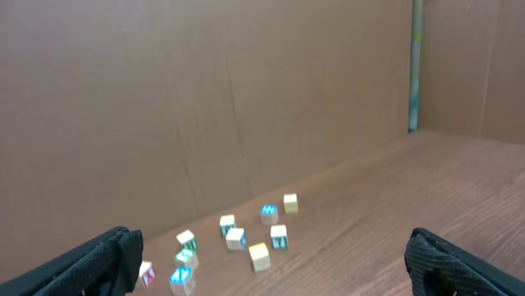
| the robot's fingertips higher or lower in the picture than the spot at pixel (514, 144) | lower |
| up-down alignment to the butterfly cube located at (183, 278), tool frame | down 316 millimeters |
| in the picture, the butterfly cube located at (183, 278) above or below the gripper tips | below |
